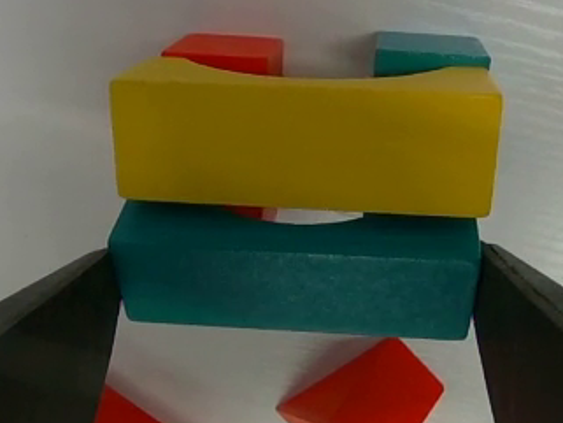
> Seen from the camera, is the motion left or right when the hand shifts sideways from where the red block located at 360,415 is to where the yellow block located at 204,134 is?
left
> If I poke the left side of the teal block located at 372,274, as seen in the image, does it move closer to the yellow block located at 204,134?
no
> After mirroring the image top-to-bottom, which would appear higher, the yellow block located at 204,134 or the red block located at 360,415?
the red block
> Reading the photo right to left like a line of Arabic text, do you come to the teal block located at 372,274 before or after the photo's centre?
before
